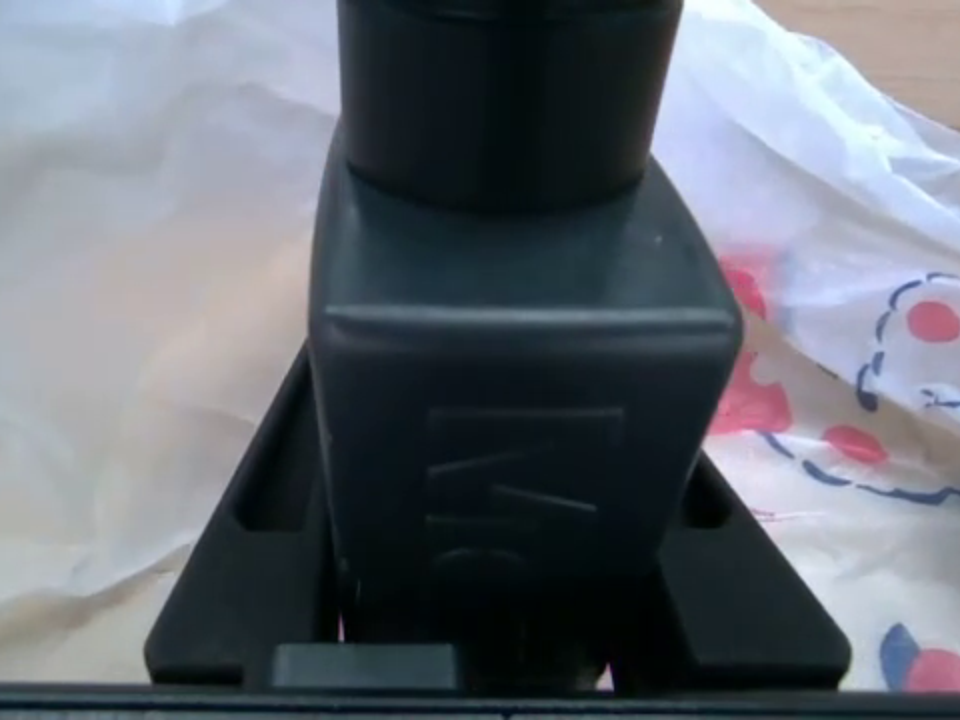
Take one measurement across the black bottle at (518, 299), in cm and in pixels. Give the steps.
Physical span ≈ 3.5 cm
Opposite edges: (311, 299), (733, 299)
Span in pixels = 733 − 311 = 422 px
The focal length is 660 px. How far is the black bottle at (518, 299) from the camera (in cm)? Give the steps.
Depth = focal length × physical span ÷ span in pixels = 660 × 3.5 ÷ 422 = 5.5 cm
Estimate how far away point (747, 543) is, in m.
0.078
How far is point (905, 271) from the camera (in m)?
0.163
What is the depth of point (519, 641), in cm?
7.9
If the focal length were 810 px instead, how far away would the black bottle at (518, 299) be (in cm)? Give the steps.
Depth = focal length × physical span ÷ span in pixels = 810 × 3.5 ÷ 422 = 6.7 cm
